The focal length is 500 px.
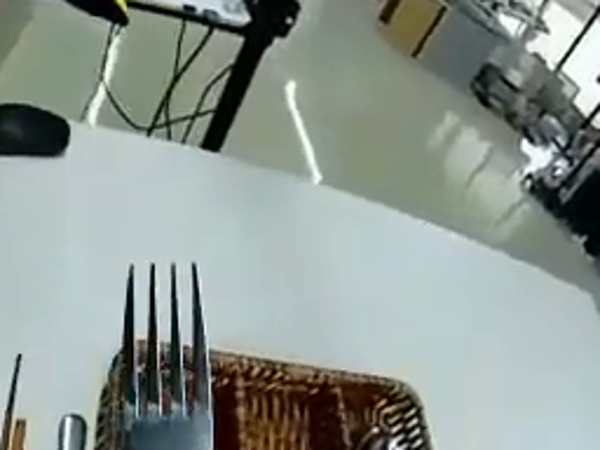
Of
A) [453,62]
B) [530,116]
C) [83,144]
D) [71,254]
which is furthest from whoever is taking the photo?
[530,116]

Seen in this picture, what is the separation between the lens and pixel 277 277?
1.579 ft

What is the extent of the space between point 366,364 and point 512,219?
3.409 m

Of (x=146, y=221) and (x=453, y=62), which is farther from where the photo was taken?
(x=453, y=62)

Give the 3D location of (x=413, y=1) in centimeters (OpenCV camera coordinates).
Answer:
(136.8, -243.7, 495.3)

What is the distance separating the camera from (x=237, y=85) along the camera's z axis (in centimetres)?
75.9

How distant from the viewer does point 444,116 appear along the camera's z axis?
4242 millimetres

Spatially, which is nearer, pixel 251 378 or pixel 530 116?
pixel 251 378

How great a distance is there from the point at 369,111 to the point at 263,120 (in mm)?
1072

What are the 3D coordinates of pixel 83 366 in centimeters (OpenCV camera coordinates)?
(-15.3, 10.0, 31.7)

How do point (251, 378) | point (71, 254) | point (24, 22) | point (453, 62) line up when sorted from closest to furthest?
point (251, 378), point (71, 254), point (24, 22), point (453, 62)

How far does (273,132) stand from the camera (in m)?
2.549

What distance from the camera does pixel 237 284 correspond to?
1.475 feet

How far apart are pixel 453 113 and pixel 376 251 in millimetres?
4257

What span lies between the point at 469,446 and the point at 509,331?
0.237 m

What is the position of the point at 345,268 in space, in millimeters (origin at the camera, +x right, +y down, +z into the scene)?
(51, 46, 547)

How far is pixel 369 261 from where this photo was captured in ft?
1.898

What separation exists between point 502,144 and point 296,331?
4.899m

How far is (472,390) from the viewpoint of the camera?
1.713 ft

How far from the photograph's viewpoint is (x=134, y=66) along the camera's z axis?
234.6cm

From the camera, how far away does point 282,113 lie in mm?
2761

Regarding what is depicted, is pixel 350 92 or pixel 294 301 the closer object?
pixel 294 301

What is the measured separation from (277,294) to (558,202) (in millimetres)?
4577
